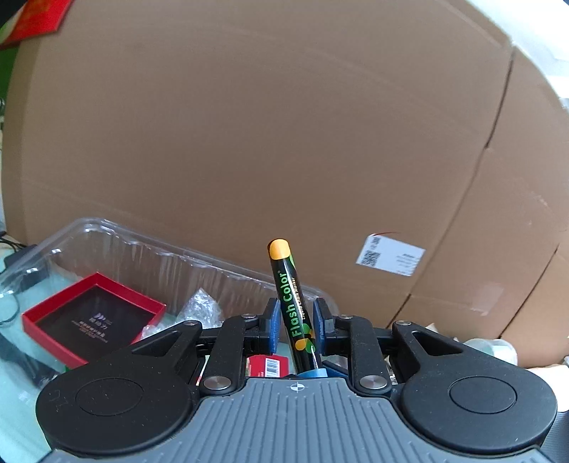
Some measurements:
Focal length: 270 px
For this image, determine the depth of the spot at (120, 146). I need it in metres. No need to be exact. Close to 0.22 m.
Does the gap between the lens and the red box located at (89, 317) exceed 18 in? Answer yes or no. no
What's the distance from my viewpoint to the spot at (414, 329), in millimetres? The depth is 90 mm.
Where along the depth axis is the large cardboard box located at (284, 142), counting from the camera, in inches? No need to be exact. I'd estimate 9 in.
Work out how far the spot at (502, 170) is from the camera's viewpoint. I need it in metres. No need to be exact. Close to 0.26 m.
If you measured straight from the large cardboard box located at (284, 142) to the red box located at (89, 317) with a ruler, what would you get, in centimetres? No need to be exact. It comes to 26 cm.
